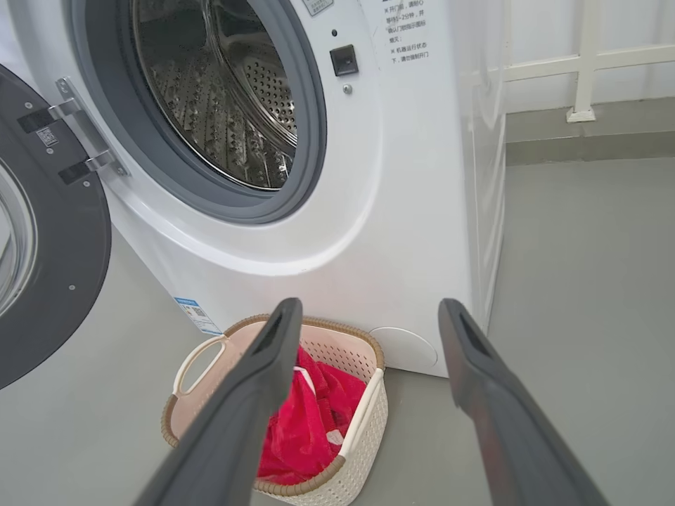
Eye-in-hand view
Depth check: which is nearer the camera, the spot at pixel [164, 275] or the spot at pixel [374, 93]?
the spot at pixel [374, 93]
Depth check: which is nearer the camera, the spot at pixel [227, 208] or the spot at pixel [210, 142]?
the spot at pixel [227, 208]
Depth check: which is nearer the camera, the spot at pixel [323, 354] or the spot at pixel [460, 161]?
the spot at pixel [460, 161]
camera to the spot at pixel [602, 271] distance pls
0.646 m
